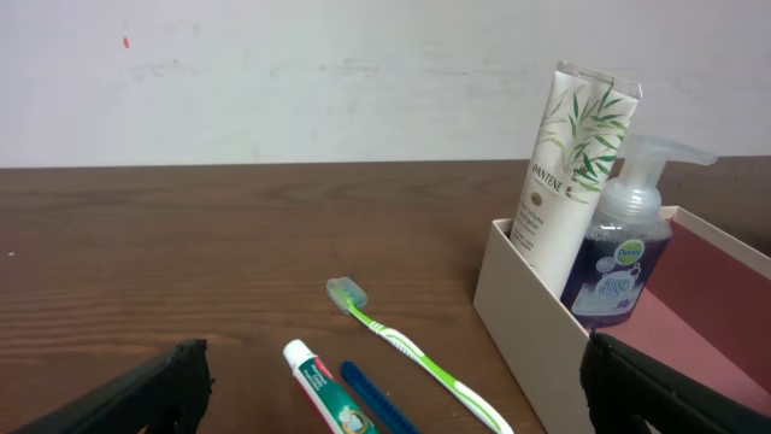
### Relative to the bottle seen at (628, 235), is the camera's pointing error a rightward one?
No

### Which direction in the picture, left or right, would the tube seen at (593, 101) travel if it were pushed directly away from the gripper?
Right

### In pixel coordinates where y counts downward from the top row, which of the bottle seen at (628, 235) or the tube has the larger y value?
The bottle

